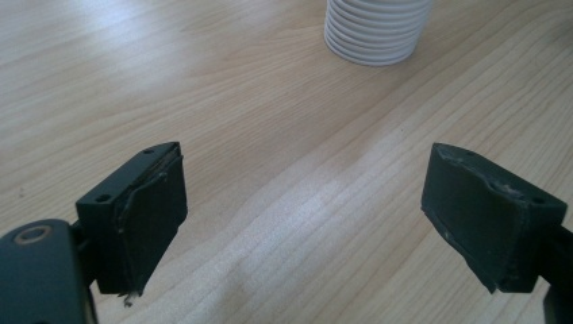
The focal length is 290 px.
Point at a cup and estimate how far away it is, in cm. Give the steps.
Location: (373, 27)
Edges: (325, 33), (420, 33)
Size in pixels = 420 - 325 = 95 px
Physical size ≈ 6.8 cm
Distance = focal length · physical size / size in pixels = 290 · 6.8 / 95 = 20.8 cm
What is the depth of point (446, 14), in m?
0.255
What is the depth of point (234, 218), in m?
0.151
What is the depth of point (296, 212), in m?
0.153
